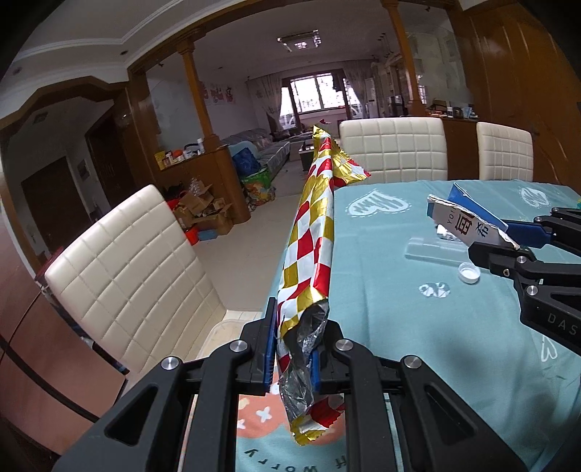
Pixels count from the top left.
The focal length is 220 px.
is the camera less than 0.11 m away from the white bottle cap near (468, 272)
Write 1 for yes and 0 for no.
0

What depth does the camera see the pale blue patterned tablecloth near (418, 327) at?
0.24 m

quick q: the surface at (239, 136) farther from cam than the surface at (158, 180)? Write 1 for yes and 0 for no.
1

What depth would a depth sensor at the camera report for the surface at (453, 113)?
1.47 m

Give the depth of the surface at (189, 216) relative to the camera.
2.20 m

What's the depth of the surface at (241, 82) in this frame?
4.40 m

